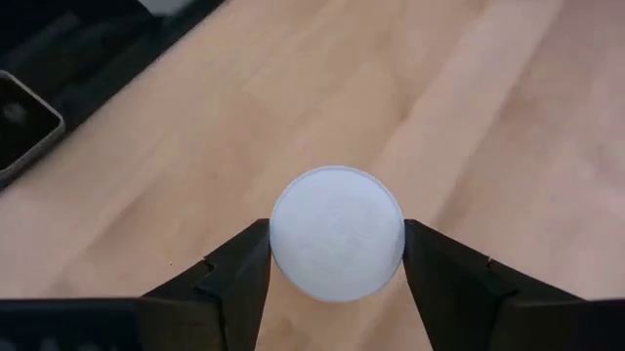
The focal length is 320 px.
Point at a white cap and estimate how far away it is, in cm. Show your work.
Position in the image: (337, 235)
Opposite edges: (337, 166), (337, 301)
Size in the image = 301 - 166 = 135 px
True size ≈ 4.4 cm
Distance from the camera = focal length · true size / size in the image = 320 · 4.4 / 135 = 10.4 cm
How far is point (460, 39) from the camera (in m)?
0.23
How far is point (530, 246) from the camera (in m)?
0.17
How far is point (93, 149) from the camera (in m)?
0.18
